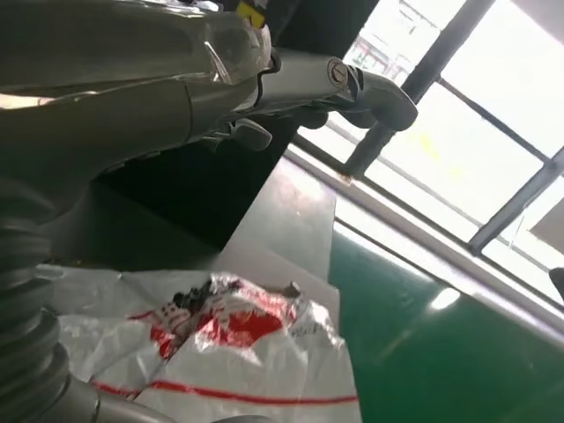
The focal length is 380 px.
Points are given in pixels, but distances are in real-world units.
est. distance the spot at pixel 555,150 to the spot at pixel 276,25: 2.84 m
est. distance the spot at pixel 212,240 to the spot at pixel 549,46: 2.57 m
est. distance the spot at pixel 469,71 to the spot at pixel 539,160: 0.85 m
the spot at pixel 276,25 depth from viewpoint: 0.27 m
depth at the spot at pixel 549,46: 2.08 m
depth of the spot at pixel 469,71: 2.21 m
depth at the spot at pixel 212,240: 0.36 m
